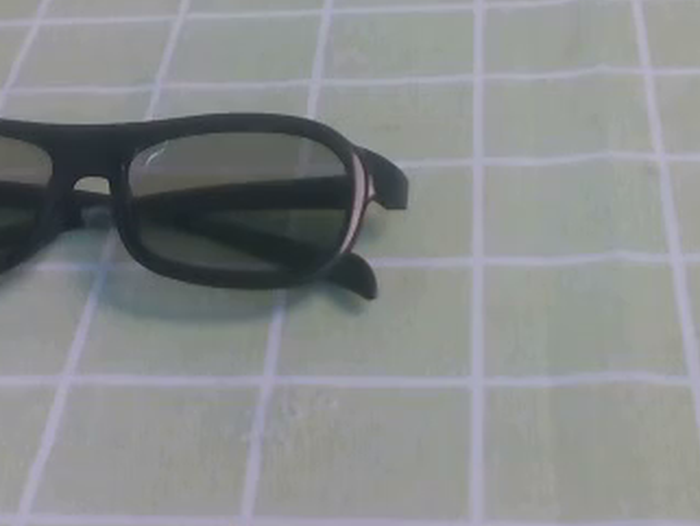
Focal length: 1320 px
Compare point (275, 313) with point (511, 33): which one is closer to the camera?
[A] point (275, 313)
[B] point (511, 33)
A
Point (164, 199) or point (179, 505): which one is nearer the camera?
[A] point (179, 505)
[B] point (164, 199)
A
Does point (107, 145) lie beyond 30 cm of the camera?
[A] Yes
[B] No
A
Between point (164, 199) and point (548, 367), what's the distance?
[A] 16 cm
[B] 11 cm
B
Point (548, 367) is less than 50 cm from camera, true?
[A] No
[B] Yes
B
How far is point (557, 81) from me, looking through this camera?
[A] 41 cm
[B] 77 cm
A
